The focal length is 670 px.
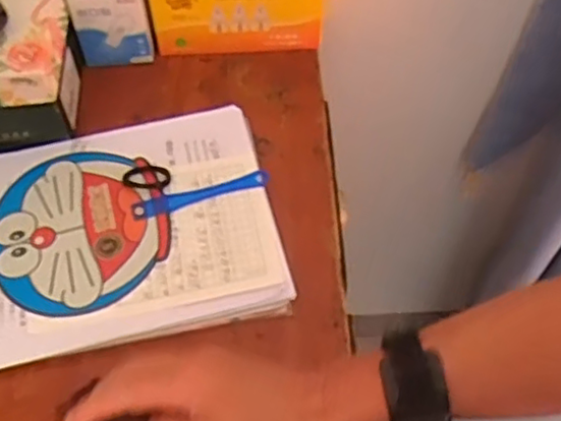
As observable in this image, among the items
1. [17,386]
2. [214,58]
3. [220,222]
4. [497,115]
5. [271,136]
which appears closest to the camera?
[17,386]

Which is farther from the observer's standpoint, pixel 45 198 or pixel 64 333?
pixel 45 198

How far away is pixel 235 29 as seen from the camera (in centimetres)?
69.8

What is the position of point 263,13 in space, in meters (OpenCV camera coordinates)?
(-0.018, -0.202, 0.682)

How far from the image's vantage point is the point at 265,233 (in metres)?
0.585

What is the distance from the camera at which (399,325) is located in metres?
1.408

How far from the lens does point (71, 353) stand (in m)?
0.533

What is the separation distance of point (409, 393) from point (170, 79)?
43.7cm

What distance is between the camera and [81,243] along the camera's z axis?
57.9 cm

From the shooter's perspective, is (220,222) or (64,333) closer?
(64,333)

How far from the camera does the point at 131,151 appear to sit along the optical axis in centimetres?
62.9

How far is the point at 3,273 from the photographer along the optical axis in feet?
1.857

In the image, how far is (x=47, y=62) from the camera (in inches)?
22.82

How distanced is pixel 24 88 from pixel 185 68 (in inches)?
7.75

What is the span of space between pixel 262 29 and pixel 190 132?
5.81 inches

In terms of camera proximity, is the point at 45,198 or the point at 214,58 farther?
the point at 214,58

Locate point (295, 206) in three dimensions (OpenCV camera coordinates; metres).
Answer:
(0.014, -0.003, 0.611)

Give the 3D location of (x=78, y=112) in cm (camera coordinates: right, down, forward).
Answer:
(-20.5, -10.0, 67.3)

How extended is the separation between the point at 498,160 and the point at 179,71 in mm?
486

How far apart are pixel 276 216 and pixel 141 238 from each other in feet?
0.397

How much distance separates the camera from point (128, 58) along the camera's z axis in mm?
707

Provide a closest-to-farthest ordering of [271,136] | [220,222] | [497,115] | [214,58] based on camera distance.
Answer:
1. [220,222]
2. [271,136]
3. [214,58]
4. [497,115]

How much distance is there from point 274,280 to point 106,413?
7.29 inches
